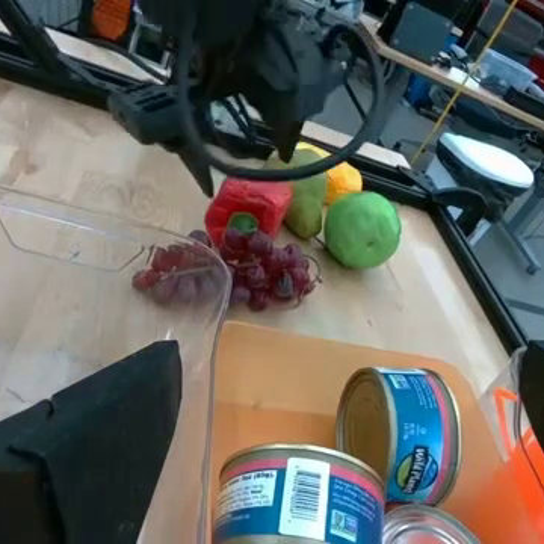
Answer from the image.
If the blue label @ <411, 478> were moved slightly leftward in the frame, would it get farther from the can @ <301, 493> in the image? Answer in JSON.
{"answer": "no"}
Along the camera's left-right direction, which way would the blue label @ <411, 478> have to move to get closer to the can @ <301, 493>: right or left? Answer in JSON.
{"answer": "left"}
